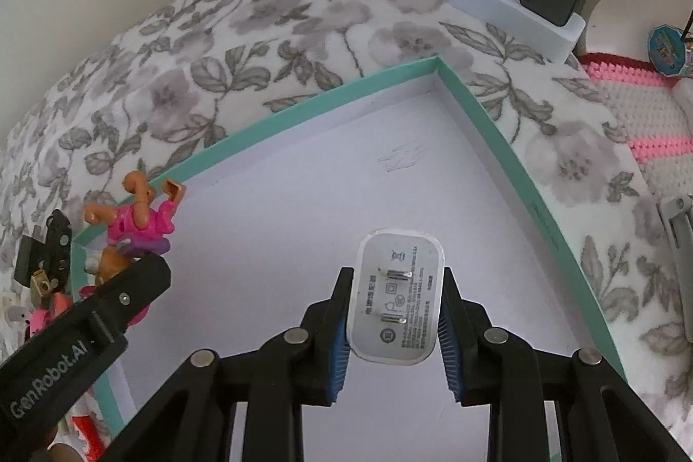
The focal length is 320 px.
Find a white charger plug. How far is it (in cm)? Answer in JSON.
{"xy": [396, 302], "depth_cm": 9.0}
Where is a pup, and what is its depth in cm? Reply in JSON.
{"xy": [135, 220], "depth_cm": 10.4}
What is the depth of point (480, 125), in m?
0.17
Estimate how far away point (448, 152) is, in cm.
18.0
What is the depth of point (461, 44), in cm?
21.6
